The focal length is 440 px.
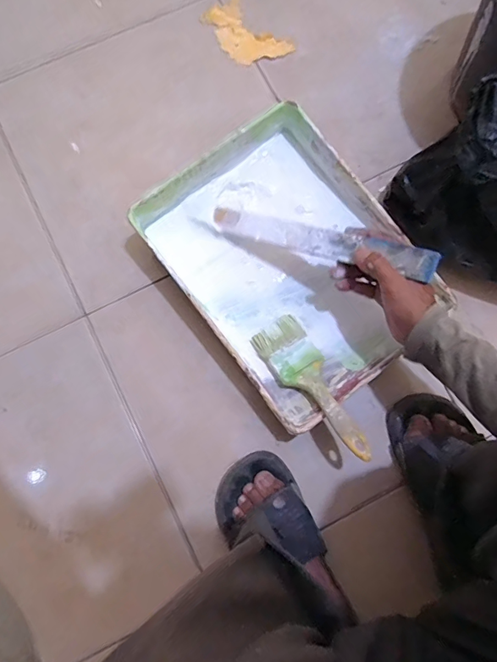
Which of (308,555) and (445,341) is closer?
(445,341)

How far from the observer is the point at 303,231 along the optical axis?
0.547 m

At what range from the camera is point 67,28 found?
718mm

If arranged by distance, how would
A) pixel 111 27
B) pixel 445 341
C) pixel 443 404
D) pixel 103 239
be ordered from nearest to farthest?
pixel 445 341, pixel 443 404, pixel 103 239, pixel 111 27

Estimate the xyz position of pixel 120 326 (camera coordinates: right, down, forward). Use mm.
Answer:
(-180, -6, 620)

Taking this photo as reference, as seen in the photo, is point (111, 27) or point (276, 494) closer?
point (276, 494)

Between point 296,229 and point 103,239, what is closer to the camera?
point 296,229

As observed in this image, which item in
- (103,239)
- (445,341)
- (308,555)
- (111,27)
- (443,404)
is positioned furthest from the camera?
(111,27)

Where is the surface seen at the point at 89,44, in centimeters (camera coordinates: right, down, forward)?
(-25.8, -46.6, 71.5)

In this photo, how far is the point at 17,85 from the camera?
0.689 meters

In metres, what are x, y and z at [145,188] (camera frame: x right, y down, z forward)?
(-0.157, -0.217, 0.669)

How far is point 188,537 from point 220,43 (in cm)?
74.1

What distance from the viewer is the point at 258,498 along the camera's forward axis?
1.796 feet

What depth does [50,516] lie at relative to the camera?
0.566 m

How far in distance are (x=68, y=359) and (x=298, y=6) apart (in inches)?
26.53

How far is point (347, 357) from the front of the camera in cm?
57.9

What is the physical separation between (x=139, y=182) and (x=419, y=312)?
45.1 cm

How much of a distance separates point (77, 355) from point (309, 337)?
321 millimetres

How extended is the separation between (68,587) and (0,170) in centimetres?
58.9

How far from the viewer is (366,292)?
0.540m

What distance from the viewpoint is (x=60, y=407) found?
1.965 ft

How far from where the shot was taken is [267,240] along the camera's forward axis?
0.570 m

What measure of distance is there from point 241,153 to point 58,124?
303 millimetres
